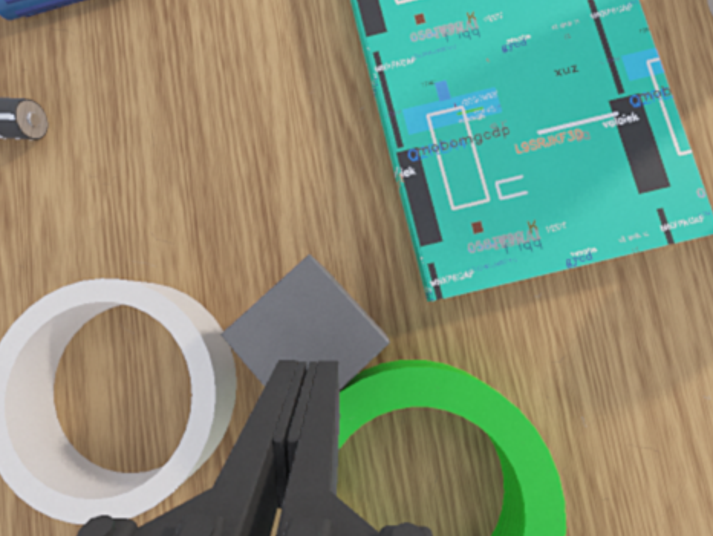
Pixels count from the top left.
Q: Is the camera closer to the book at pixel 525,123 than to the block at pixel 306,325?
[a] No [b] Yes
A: a
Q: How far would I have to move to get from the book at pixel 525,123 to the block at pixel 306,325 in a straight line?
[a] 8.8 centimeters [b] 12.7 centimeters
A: b
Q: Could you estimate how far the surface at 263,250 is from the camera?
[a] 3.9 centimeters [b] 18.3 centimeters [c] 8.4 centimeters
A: b
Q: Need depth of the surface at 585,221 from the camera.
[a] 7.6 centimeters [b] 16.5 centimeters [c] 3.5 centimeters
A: b
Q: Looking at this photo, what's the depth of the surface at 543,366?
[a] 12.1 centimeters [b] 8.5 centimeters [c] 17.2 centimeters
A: c
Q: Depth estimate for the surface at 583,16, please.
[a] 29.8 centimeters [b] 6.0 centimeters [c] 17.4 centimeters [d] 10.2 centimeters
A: c
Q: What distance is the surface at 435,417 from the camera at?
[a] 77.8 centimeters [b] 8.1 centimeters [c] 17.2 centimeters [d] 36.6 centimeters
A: c
